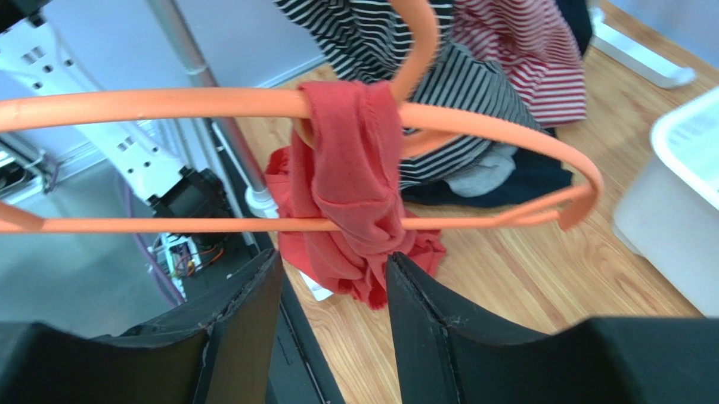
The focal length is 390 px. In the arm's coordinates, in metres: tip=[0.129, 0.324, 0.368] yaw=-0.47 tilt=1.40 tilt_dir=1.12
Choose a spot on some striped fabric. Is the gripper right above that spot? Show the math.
Striped fabric: at (516, 33)
Spot straight below the gripper: (380, 374)
Error right in the image ≈ 0.193 m
Error up in the image ≈ 0.351 m
Image right, in the arm's axes = (cos(yaw), sin(yaw)) = (cos(-0.47), sin(-0.47)) = (0.892, -0.453)
Image up, in the arm's axes = (-sin(yaw), cos(yaw)) = (0.453, 0.892)
Move = error right × image right + error up × image up = 0.193 × (0.892, -0.453) + 0.351 × (0.453, 0.892) = (0.331, 0.226) m
Goal = tip + move = (0.129, 0.324) + (0.331, 0.226) = (0.460, 0.550) m
Distance to move = √(0.331² + 0.226²) = 0.401 m
Lined up (within 0.02 m)? 0.401 ≥ 0.02, so no
